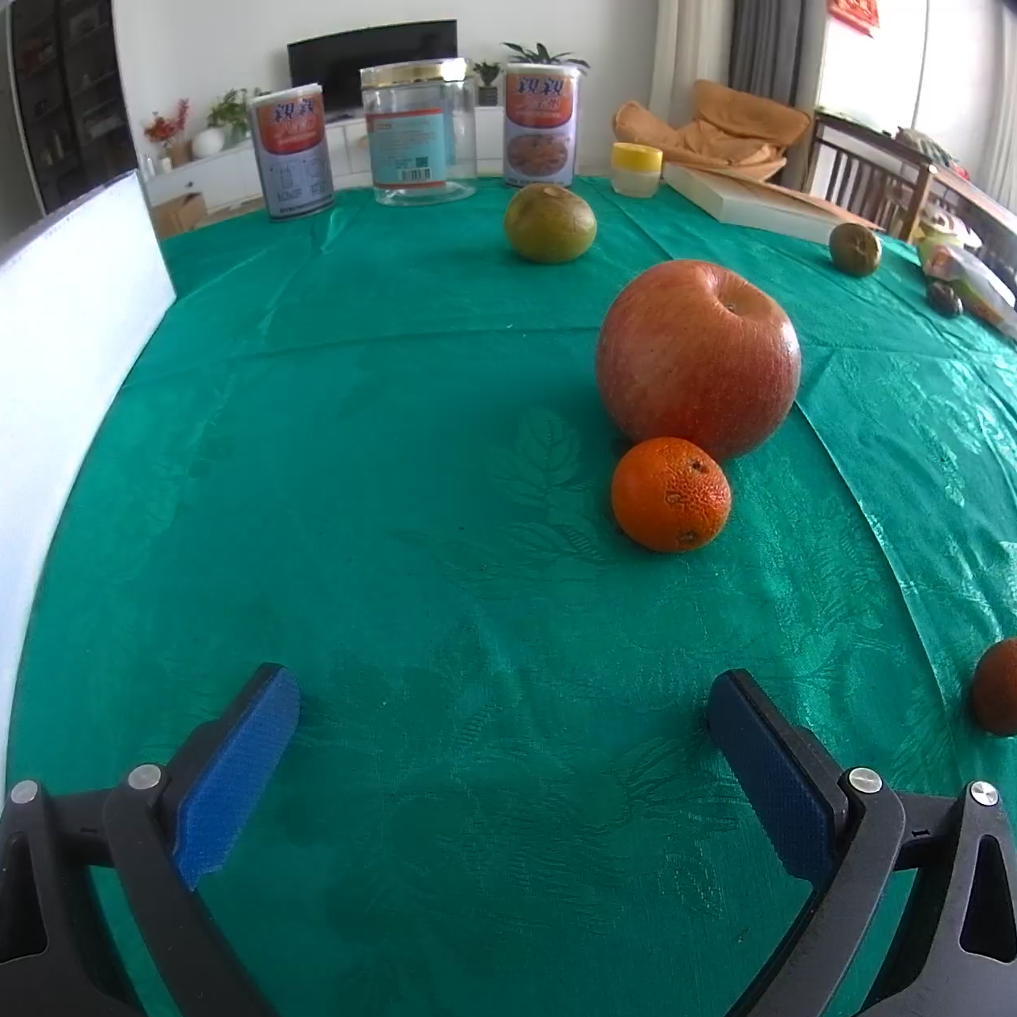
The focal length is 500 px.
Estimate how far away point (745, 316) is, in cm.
12.3
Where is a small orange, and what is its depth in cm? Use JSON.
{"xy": [670, 493], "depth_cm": 12.2}
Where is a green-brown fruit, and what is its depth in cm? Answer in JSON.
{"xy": [551, 223], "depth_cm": 22.5}
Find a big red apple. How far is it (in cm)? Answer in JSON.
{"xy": [699, 358], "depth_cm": 12.2}
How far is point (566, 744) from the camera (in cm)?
10.6
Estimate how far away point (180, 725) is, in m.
0.105
